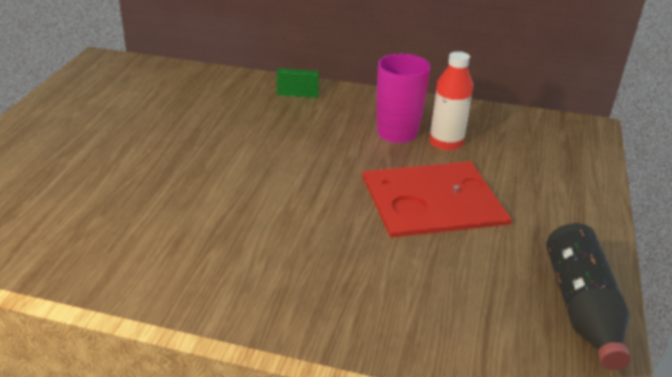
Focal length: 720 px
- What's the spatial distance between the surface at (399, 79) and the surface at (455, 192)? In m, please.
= 0.202
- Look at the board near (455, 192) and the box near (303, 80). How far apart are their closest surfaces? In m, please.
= 0.266
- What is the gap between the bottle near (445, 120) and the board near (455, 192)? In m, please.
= 0.052
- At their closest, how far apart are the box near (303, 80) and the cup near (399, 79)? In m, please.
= 0.143
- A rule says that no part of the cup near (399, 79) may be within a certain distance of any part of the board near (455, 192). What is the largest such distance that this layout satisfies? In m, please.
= 0.085
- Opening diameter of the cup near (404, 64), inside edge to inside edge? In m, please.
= 0.078
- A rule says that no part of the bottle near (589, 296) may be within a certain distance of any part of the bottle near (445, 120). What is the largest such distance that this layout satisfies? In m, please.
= 0.287
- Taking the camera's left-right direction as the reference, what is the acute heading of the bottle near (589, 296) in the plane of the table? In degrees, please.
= 89
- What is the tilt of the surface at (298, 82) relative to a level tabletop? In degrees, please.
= 90
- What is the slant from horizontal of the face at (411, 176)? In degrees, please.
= 0
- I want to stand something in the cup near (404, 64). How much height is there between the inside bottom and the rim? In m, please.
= 0.120
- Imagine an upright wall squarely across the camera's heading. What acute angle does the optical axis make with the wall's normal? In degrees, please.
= 35
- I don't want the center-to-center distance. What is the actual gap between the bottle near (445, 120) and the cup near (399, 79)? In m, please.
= 0.016
